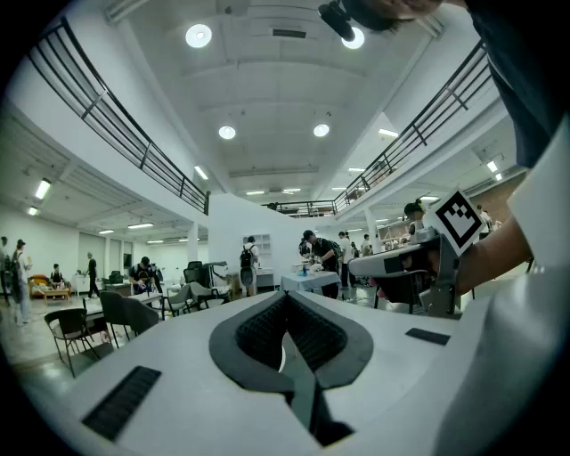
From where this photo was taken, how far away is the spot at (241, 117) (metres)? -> 4.25m
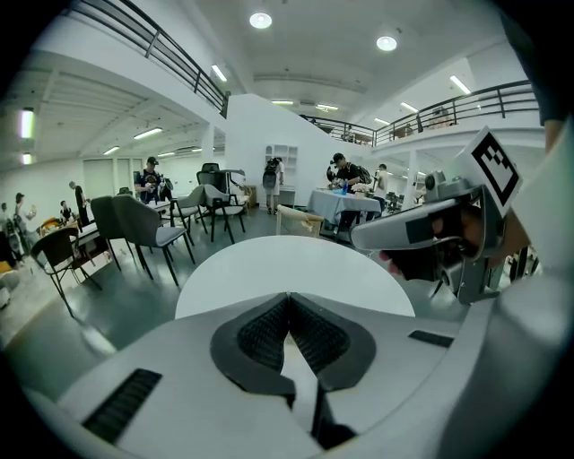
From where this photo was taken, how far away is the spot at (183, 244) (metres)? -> 1.73m
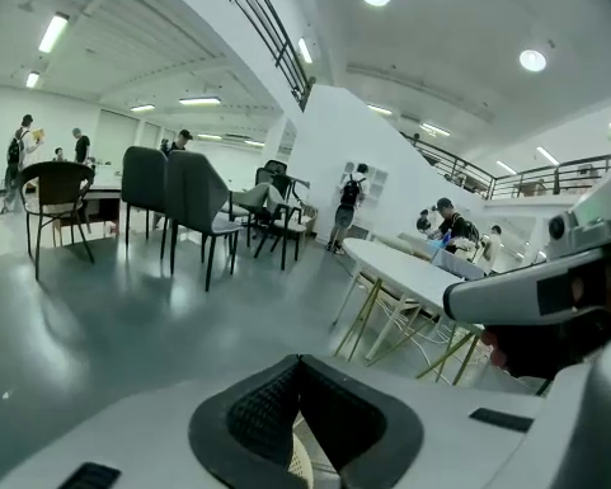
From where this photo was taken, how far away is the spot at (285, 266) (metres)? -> 2.20m
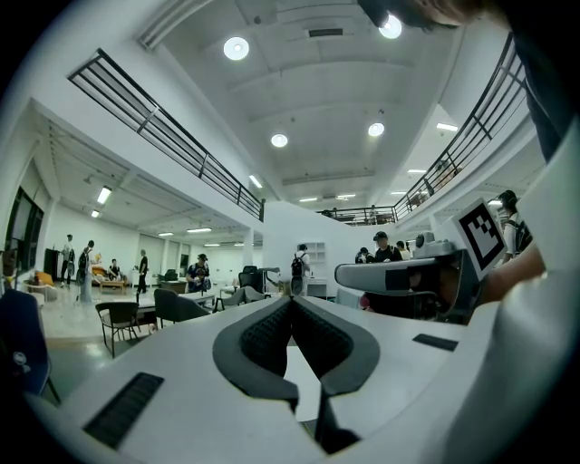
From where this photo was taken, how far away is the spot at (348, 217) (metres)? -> 6.75m
